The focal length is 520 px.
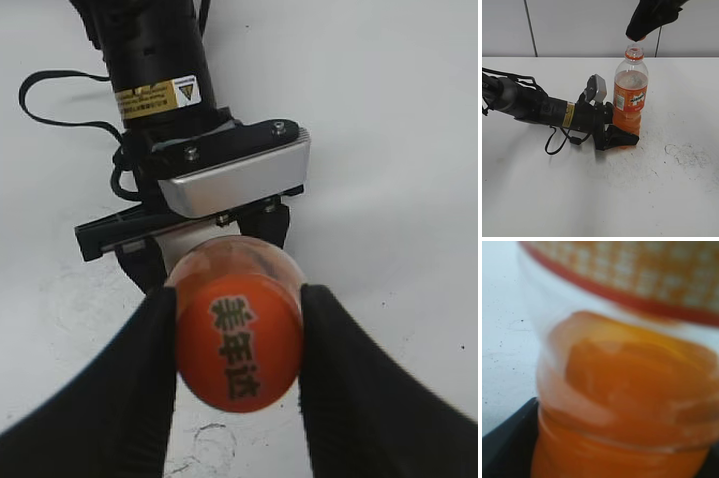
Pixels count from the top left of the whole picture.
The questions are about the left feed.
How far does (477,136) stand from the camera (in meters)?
0.402

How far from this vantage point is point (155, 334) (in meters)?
0.096

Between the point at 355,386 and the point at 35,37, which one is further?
the point at 35,37

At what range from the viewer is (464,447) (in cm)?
6.4

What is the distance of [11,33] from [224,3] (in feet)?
0.515

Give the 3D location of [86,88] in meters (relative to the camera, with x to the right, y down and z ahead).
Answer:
(-0.111, -0.110, 0.383)

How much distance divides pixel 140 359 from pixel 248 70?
34.0cm

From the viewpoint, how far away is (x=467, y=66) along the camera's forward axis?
1.326ft

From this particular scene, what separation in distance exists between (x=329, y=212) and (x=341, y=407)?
319 mm

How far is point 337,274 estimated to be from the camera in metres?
0.388

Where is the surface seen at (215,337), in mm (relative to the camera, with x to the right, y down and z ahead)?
(-5, 21, 111)

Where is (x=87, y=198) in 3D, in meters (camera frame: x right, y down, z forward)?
(-0.109, -0.029, 0.378)

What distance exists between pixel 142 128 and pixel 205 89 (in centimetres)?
4.2

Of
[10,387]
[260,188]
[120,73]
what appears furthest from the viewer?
[10,387]

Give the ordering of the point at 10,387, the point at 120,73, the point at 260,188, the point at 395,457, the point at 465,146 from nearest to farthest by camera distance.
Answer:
the point at 395,457 < the point at 260,188 < the point at 120,73 < the point at 10,387 < the point at 465,146

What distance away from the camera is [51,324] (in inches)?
14.62

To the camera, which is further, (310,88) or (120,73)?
(310,88)

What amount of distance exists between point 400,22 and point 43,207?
30.2cm

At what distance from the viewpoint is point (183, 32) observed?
0.282 m

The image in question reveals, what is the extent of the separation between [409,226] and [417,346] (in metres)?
0.088

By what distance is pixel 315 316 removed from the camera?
0.332 feet

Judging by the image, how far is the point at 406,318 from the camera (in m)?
0.390
